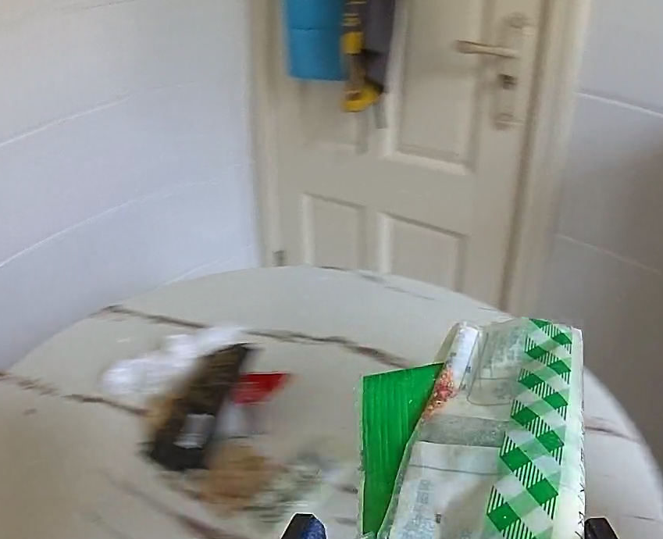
Point [542, 442] lies at roughly 108 mm from the camera.
Of the two, point [402, 1] and point [240, 175], the farther is point [240, 175].
Measured point to point, point [417, 448] and point [402, 1] are 1052 mm apart.
The estimated depth of point [305, 29] from the camera is 1076 mm.
The z-distance from the camera to point [417, 448] is 117 mm.
A string stretched from point [240, 175] to point [191, 400] would measure 1264 mm.
Of the pair point [297, 332] and point [191, 400], the one farther out is point [297, 332].
